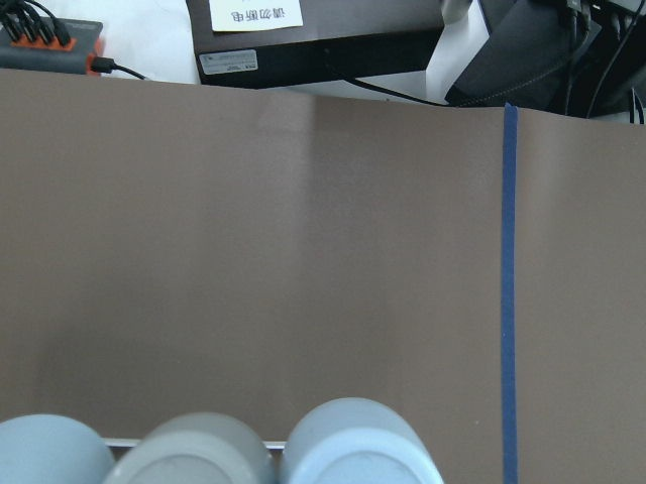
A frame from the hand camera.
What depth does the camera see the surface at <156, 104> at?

Around 35.5 cm

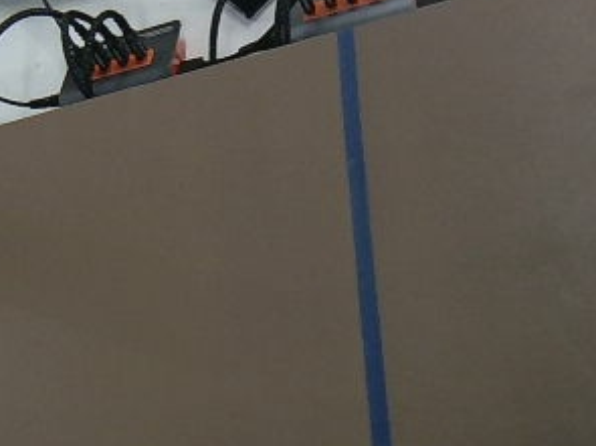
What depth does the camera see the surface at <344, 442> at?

Around 45.0 cm

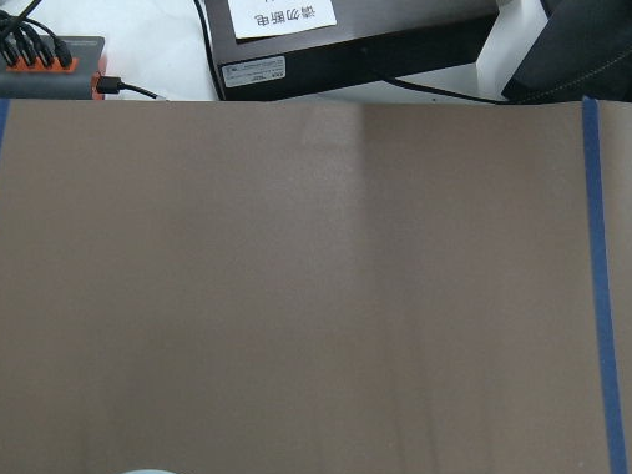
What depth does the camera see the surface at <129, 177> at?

Around 38.1 cm

